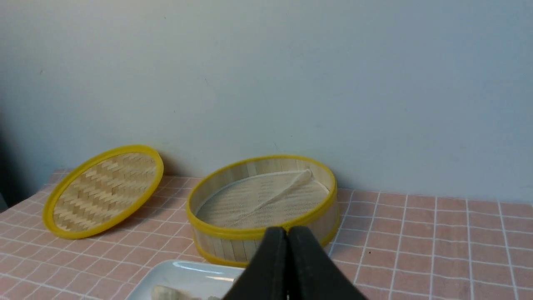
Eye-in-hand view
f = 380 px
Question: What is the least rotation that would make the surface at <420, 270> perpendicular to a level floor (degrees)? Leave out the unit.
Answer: 90

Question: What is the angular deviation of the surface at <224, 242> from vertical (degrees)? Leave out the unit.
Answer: 0

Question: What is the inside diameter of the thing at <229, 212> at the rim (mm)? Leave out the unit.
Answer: 253

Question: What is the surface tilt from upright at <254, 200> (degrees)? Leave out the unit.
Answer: 88

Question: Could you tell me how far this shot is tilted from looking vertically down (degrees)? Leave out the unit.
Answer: 67

